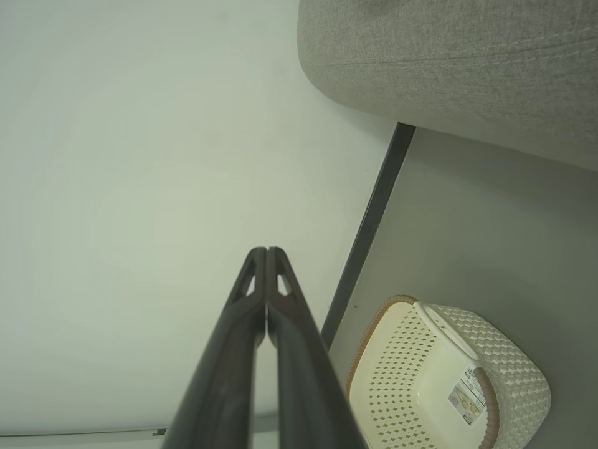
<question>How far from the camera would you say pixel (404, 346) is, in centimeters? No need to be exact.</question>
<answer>It's 56 cm away.</answer>
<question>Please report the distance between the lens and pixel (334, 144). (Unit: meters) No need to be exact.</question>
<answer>Somewhere near 0.65 m.</answer>
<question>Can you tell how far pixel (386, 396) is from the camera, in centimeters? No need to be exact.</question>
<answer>Its depth is about 59 cm.</answer>
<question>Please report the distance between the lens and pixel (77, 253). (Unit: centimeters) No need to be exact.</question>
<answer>Close to 59 cm.</answer>
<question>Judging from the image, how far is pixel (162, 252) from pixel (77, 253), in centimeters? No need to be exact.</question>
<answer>It's about 17 cm.</answer>
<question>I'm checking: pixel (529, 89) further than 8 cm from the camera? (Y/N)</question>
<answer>Y</answer>
